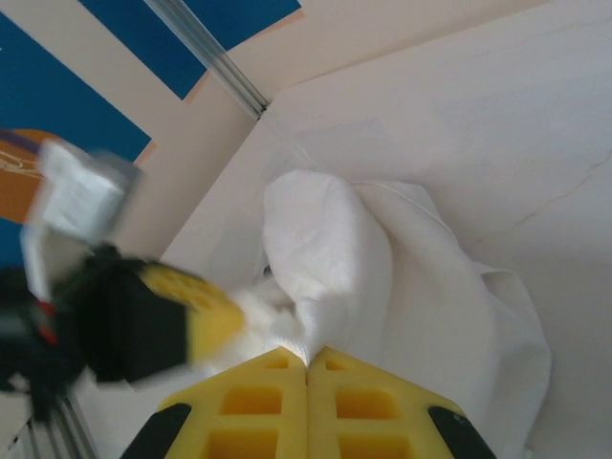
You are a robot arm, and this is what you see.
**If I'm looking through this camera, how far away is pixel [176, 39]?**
Approx. 77.1 centimetres

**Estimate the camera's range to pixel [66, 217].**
Approx. 18.3 centimetres

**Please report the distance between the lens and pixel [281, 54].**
Approx. 73.6 centimetres

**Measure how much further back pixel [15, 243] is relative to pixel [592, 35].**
Approx. 24.8 centimetres

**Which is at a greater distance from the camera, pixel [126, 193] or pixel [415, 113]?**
Pixel [415, 113]

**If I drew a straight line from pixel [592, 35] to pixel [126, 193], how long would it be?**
Approx. 44.0 centimetres

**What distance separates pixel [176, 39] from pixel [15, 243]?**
Approx. 49.2 centimetres

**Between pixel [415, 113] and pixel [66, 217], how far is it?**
Approx. 40.6 centimetres

